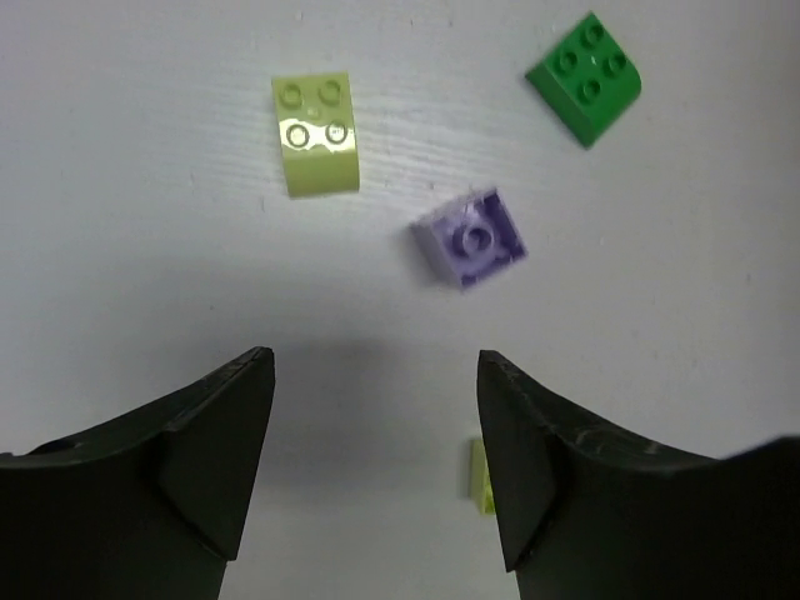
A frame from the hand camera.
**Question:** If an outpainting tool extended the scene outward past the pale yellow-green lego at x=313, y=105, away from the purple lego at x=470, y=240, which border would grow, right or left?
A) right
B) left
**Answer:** B)

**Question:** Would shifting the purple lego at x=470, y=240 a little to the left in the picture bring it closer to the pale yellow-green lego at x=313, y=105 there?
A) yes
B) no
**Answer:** A)

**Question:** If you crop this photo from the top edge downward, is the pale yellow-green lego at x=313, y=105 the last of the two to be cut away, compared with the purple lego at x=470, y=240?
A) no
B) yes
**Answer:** A)

